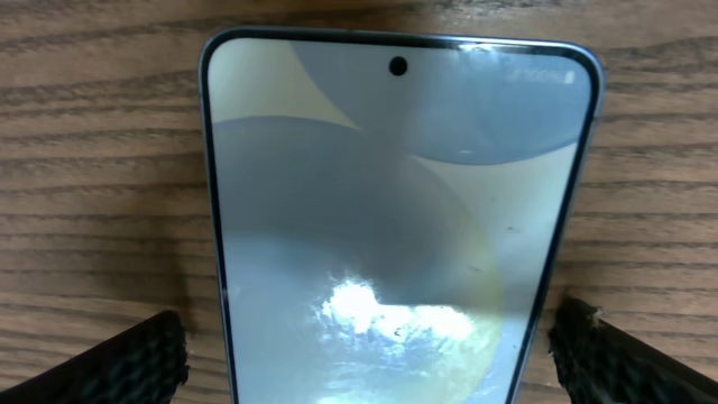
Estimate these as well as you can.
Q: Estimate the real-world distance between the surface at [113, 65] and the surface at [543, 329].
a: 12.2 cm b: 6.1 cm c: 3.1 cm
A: a: 12.2 cm
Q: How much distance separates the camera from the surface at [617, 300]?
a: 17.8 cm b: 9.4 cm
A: b: 9.4 cm
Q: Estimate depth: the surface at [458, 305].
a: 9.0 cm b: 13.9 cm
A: a: 9.0 cm
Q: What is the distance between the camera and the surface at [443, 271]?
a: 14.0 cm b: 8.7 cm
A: b: 8.7 cm
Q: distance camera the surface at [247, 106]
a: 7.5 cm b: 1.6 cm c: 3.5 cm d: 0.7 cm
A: a: 7.5 cm
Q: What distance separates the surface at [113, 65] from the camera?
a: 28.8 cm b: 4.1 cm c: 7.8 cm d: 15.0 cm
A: c: 7.8 cm
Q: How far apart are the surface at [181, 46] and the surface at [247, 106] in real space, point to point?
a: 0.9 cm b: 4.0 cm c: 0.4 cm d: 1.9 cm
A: d: 1.9 cm
